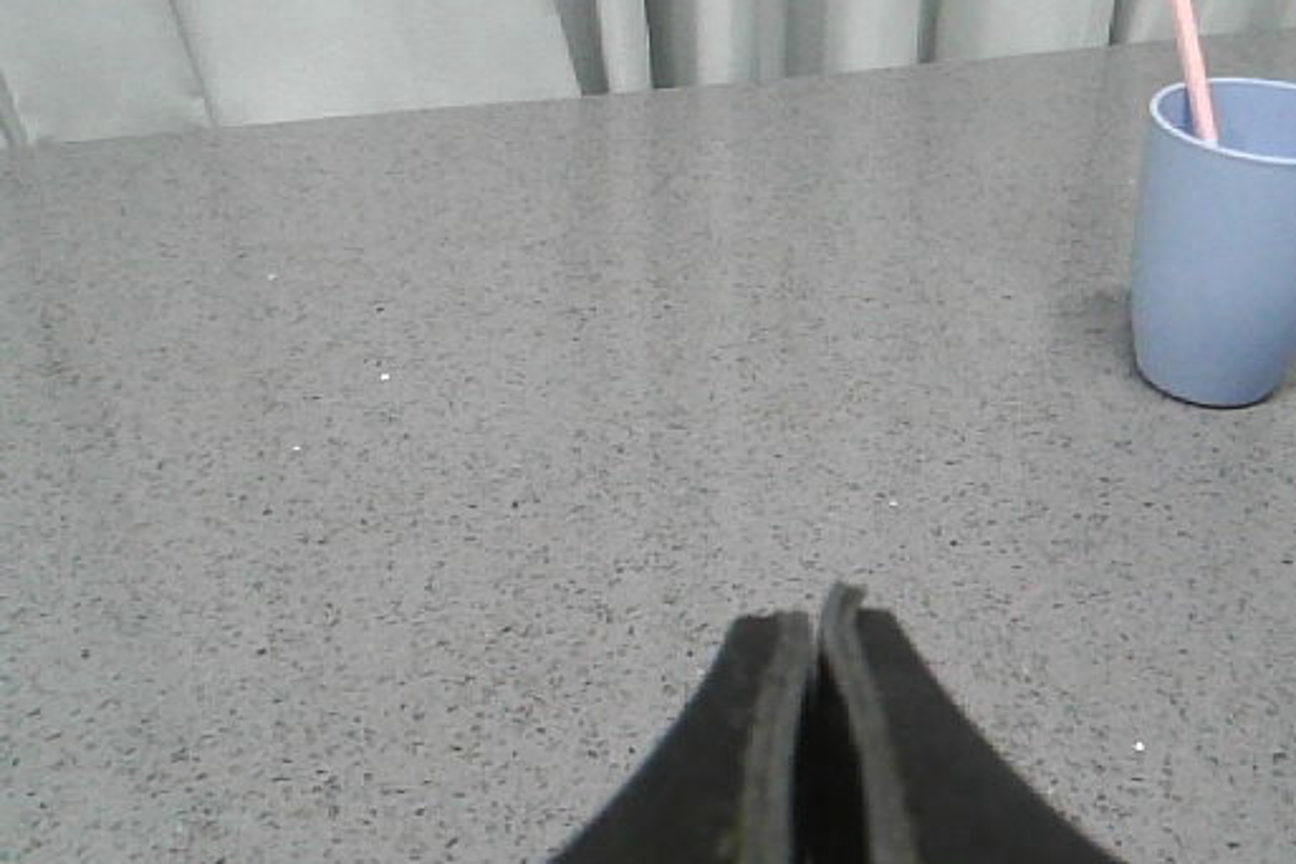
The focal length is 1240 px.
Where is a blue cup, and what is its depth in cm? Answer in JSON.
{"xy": [1244, 233], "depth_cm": 41.7}
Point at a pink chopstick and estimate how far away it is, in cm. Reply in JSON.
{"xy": [1193, 39], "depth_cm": 45.0}
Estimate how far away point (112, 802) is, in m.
0.313
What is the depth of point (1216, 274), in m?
0.430
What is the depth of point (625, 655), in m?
0.358
